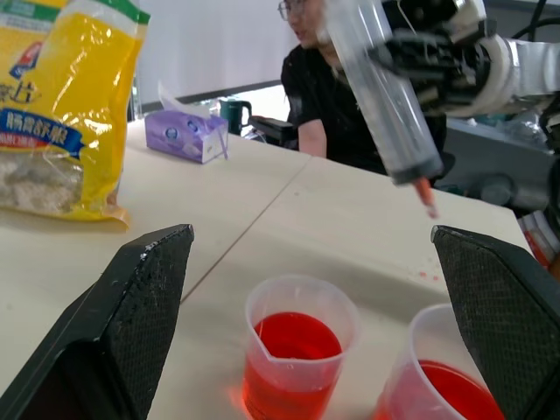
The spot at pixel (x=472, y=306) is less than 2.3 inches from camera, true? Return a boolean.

False

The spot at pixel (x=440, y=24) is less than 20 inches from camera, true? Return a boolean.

True

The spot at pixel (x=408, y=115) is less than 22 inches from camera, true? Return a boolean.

True

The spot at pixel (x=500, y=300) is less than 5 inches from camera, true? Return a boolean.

True

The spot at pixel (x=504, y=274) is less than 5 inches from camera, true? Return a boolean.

True

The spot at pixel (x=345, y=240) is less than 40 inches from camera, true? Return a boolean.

True

